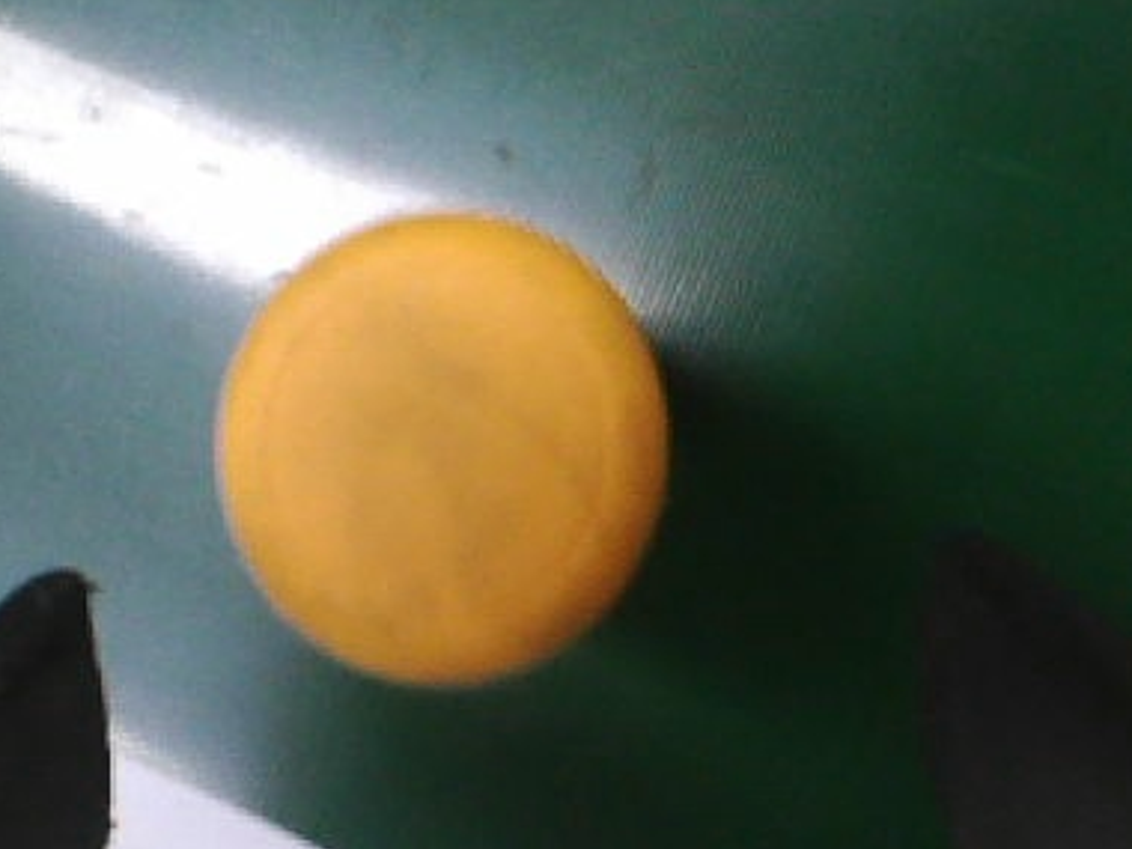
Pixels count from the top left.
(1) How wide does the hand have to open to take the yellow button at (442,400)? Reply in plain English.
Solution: The width across the yellow button at (442,400) works out to 3.8 cm.
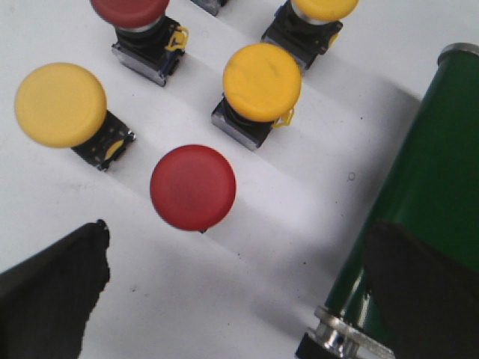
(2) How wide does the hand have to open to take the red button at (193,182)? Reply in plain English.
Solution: The width across the red button at (193,182) works out to 3.7 cm.
